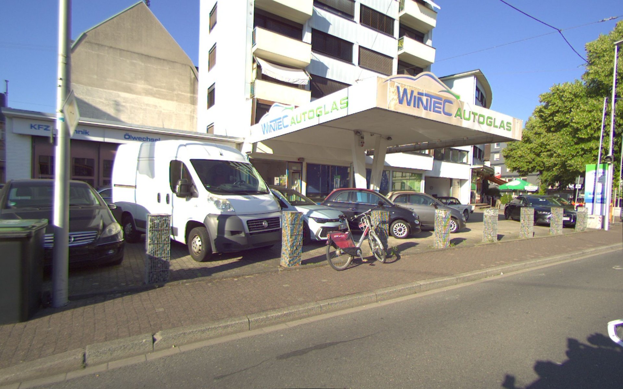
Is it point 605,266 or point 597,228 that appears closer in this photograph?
point 605,266

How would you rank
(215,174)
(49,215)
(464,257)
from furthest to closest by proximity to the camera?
(215,174), (464,257), (49,215)

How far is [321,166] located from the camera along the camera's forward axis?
66.2ft

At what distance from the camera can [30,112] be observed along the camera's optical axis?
40.9 ft

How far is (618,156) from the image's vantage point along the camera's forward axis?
23.6 metres

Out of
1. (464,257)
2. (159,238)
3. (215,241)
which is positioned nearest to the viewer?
(159,238)

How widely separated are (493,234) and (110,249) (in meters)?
10.3

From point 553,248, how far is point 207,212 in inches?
363

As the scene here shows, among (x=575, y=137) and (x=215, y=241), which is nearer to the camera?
(x=215, y=241)

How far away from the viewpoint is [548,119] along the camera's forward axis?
26020mm

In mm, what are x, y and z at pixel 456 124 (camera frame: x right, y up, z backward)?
(4832, 2357, -10797)

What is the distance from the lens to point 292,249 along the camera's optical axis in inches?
240

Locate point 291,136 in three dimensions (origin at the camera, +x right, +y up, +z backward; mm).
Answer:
(-1138, 3034, -16612)

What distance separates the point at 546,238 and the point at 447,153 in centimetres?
2069

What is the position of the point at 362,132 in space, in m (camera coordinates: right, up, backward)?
(2.28, 2.91, -14.99)

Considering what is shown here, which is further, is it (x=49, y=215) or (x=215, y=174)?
(x=215, y=174)

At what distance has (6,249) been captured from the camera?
133 inches

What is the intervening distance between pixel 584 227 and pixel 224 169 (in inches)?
594

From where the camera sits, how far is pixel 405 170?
2440 cm

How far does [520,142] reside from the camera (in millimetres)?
46184

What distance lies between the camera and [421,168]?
25.4 metres

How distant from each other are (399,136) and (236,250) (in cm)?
1132

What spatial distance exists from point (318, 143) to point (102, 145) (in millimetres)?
10784
